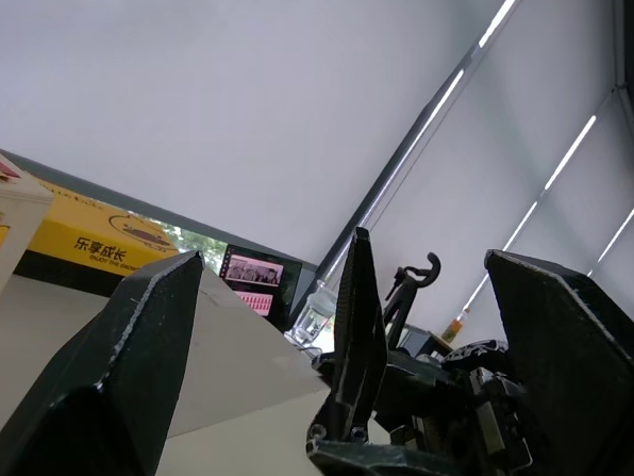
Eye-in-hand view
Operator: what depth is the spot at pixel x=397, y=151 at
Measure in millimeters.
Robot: That's 1484 millimeters.
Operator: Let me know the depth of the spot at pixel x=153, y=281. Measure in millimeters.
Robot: About 74 millimeters.
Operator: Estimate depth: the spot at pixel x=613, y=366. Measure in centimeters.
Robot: Close to 6.1 centimeters.
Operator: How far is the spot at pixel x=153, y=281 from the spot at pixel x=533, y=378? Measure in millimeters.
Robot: Roughly 74 millimeters in a straight line.
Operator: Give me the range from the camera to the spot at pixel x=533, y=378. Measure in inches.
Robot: Depth: 3.2 inches.
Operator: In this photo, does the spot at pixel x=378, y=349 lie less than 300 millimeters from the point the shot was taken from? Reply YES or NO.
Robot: YES
